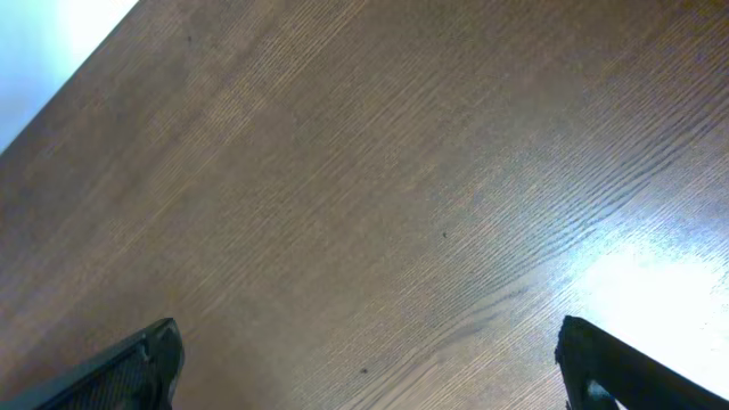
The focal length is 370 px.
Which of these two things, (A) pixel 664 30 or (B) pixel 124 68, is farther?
(B) pixel 124 68

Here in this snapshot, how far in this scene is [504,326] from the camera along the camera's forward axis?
0.32m

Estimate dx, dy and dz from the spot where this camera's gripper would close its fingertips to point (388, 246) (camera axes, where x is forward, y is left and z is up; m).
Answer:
(0.230, -0.025, -0.003)

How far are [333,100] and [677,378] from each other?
29.4 centimetres

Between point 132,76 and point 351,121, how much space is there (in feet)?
0.67

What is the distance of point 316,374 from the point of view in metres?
0.34

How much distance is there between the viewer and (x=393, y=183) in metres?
0.32

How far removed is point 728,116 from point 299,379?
16.73 inches

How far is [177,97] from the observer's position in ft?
1.08

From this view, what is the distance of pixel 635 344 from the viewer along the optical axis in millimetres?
314

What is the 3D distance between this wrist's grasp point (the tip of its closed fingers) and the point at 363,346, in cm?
25.6

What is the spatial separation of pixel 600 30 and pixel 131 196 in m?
0.43

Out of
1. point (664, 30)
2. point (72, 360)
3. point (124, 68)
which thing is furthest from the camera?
point (72, 360)

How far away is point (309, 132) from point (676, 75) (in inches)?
12.00

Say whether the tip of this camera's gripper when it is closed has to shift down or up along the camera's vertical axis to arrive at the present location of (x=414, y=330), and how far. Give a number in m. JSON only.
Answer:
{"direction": "down", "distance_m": 0.079}

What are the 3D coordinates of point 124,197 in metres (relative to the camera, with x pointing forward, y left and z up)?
(0.341, 0.220, 0.006)

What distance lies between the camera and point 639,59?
298 mm

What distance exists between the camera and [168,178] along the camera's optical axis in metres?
0.34

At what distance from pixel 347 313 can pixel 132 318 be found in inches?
8.12

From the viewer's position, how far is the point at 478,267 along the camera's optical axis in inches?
12.61

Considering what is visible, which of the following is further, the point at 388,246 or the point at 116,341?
the point at 116,341

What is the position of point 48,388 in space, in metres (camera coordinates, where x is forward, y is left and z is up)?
(0.062, 0.053, -0.032)

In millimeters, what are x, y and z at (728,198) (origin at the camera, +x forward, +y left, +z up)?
(300, -300, 4)

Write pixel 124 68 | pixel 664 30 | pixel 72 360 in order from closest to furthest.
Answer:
1. pixel 664 30
2. pixel 124 68
3. pixel 72 360

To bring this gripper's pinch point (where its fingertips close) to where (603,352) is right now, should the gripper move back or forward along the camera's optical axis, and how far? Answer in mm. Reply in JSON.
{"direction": "back", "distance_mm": 19}

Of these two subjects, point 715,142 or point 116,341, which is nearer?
point 715,142

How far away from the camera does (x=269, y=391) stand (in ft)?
1.12
